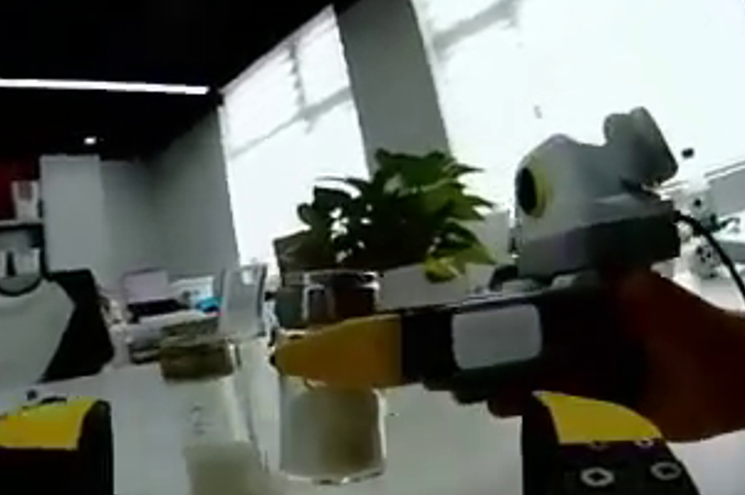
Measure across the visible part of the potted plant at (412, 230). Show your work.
Actual span ≈ 35.0 cm
Edge pixels: (305, 230), (471, 230)
Apparent span = 471 - 305 = 166 px
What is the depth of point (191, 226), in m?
5.08
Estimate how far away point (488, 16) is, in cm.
263.8
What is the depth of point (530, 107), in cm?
246.8
